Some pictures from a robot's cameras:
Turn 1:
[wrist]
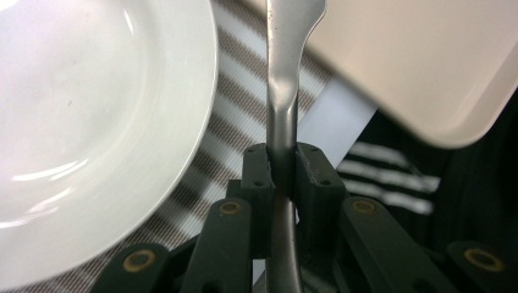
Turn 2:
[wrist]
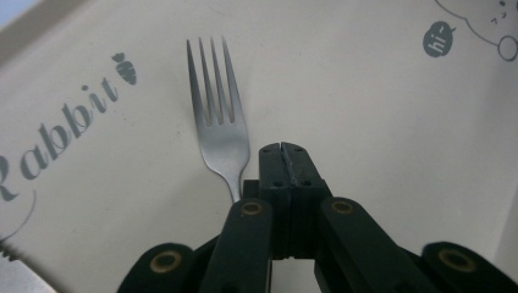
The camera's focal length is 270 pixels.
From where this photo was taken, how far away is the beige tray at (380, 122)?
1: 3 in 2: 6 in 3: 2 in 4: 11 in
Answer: 2
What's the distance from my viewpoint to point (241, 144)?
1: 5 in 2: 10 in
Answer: 1
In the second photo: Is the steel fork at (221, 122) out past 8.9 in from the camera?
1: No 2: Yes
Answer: 1
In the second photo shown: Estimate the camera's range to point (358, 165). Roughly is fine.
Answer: 6 in
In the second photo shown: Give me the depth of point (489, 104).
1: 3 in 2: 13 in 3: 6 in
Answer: 3
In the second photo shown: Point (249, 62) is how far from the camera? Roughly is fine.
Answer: 6 in
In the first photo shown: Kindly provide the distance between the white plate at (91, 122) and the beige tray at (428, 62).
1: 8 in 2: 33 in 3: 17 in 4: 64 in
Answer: 1
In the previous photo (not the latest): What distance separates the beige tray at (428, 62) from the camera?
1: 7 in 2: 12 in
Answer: 1
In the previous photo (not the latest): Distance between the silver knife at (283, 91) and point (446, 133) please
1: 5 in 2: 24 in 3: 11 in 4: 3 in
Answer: 1
